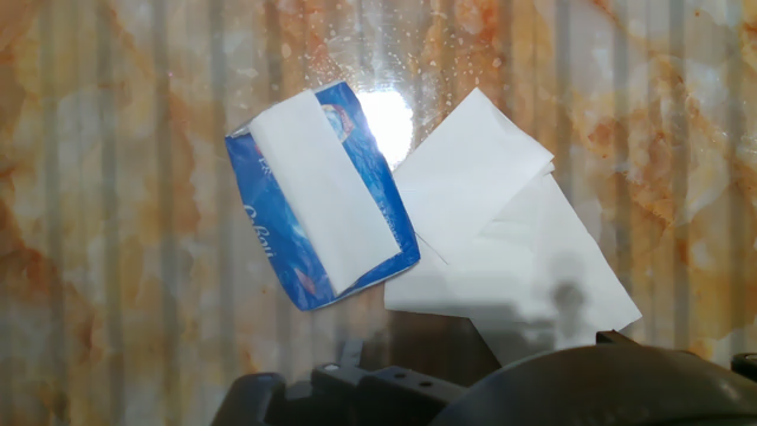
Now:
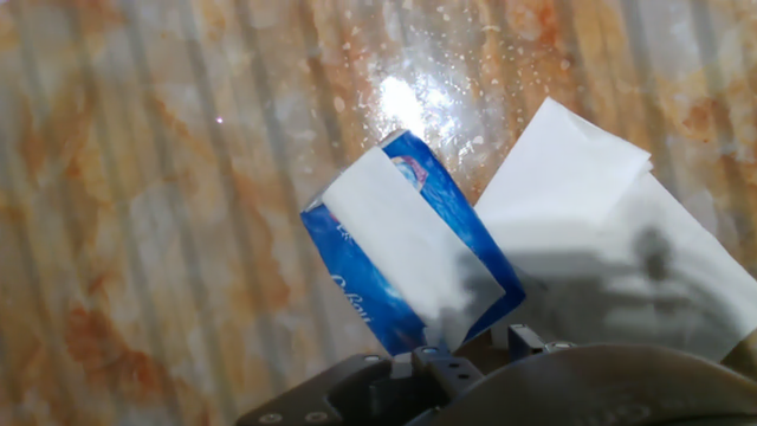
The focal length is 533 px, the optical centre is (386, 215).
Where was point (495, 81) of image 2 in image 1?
[433, 62]
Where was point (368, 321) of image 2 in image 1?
[270, 256]
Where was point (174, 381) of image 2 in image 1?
[64, 286]
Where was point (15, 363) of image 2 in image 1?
out of view
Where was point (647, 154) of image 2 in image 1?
[551, 156]
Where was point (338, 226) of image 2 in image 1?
[261, 159]
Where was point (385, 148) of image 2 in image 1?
[317, 93]
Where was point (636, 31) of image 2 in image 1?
[564, 47]
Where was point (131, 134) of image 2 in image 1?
[76, 34]
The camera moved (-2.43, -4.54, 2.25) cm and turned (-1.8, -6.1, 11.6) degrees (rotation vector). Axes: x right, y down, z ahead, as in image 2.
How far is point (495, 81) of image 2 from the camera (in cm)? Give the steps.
Same point in image 1: (433, 62)
Lens distortion: small
Corrected for the turn = (433, 62) rotated by (1.8, 6.1, -11.6) degrees = (457, 30)
Parallax in y = 30 - 81 = -51 px
Pixels from centre = 30 - 215 = -185 px
Depth = (focal length · move down - pixels from centre · move ahead) / parallax = (533 · (-4.54) - (-185) · 2.25) / (-51) = (-2419.82 - (-416.25)) / (-51) = -2003.57 / (-51) = 39.3 cm
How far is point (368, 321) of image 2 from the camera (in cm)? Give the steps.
Same point in image 1: (270, 256)
Lens distortion: small
Corrected for the turn = (270, 256) rotated by (1.8, 6.1, -11.6) degrees = (337, 255)
Parallax in y = 255 - 321 = -66 px
Pixels from centre = 255 - 215 = 40 px
Depth = (focal length · move down - pixels from centre · move ahead) / parallax = (533 · (-4.54) - 40 · 2.25) / (-66) = (-2419.82 - 90) / (-66) = -2509.82 / (-66) = 38.0 cm
